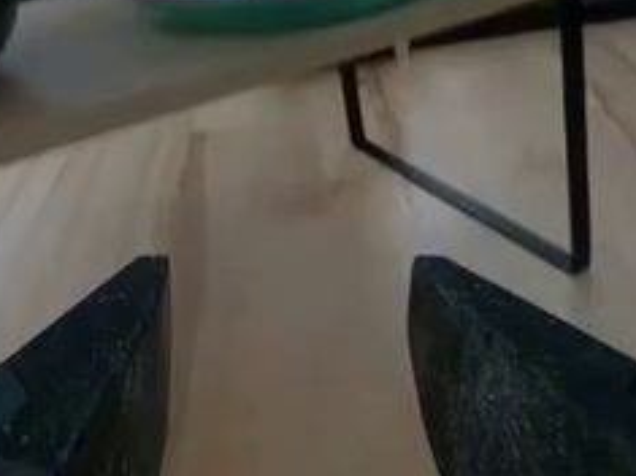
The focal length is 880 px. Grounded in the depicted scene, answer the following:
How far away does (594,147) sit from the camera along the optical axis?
538 millimetres

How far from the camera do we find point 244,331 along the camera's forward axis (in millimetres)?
416

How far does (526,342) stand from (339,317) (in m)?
0.33

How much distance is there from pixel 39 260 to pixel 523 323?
0.45 metres

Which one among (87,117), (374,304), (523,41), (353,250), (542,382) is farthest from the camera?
(523,41)

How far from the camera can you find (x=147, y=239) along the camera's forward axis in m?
0.50

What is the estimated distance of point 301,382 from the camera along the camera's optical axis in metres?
0.38

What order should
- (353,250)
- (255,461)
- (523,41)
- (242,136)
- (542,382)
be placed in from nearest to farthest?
(542,382), (255,461), (353,250), (242,136), (523,41)

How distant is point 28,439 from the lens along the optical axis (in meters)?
0.06

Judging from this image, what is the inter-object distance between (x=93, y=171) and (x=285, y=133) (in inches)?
5.37

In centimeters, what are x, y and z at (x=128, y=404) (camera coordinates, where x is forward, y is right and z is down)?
(7.9, -1.7, 1.5)

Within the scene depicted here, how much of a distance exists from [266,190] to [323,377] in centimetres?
18.5

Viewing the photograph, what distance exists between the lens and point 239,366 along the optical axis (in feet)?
1.29

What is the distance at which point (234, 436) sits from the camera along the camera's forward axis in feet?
1.16

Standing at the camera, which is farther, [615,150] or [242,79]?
[615,150]

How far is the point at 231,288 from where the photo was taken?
45.1cm

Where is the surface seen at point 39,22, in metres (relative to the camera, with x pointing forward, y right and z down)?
(0.390, -0.130, -0.100)

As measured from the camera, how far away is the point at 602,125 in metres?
0.56

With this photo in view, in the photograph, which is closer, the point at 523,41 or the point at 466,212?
the point at 466,212

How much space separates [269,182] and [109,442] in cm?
48.2

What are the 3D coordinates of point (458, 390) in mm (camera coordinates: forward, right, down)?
(93, 14, 15)

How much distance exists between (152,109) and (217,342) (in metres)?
0.15

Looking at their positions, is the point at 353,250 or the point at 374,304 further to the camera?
the point at 353,250
